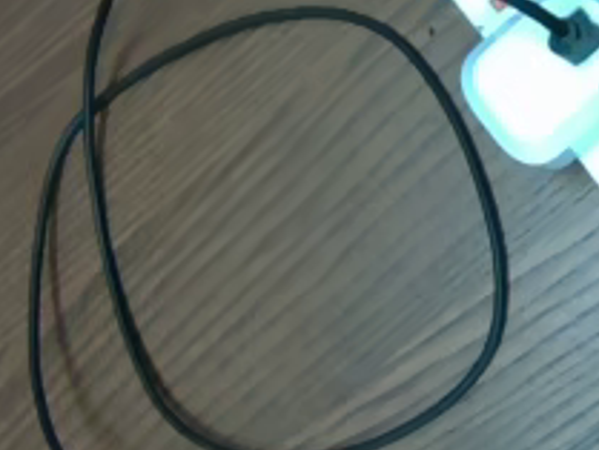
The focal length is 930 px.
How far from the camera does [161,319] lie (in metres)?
0.451

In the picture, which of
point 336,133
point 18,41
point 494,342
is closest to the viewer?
point 494,342

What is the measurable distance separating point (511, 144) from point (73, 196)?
0.779ft

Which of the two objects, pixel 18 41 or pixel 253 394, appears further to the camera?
pixel 18 41

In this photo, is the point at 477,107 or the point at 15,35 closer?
the point at 477,107

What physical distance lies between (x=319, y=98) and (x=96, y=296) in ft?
0.477

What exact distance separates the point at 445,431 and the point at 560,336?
0.064 meters

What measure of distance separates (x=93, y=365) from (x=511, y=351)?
205 mm

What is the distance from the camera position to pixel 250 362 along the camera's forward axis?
1.405 ft

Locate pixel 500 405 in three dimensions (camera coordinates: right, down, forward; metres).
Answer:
(0.081, 0.074, 0.371)

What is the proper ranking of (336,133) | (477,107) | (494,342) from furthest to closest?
(336,133) → (494,342) → (477,107)

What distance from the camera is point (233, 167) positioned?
1.428ft

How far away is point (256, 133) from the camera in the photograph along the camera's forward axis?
1.410 feet

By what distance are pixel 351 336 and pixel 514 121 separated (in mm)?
133

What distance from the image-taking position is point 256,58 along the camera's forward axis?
431 mm

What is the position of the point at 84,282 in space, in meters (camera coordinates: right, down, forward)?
(-0.097, 0.028, 0.472)

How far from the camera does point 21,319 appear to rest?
1.608 feet

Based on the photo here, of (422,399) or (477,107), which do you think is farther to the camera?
(422,399)

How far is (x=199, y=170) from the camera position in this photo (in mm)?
444

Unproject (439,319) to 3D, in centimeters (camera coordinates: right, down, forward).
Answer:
(5.9, 3.9, 38.5)

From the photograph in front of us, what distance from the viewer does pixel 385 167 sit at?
15.71 inches

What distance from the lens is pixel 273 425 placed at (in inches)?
16.60

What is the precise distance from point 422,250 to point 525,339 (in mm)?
58
